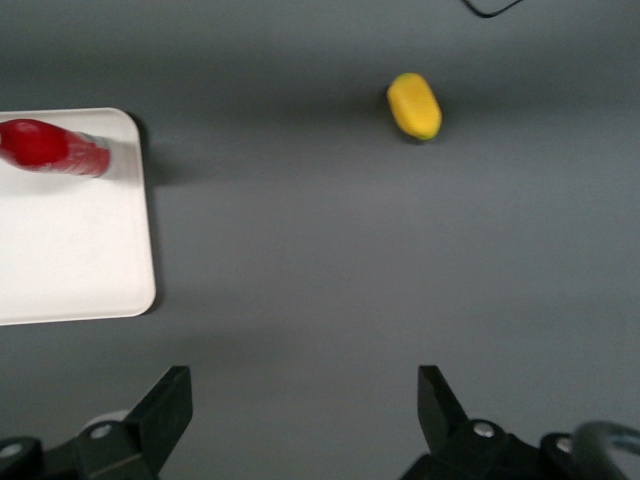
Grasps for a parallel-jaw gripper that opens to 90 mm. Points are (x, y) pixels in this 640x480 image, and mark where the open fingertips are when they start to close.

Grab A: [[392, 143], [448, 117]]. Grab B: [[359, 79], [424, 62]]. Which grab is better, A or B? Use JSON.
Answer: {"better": "A", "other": "slips"}

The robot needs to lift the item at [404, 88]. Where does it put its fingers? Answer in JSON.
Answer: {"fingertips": [[380, 126], [441, 94]]}

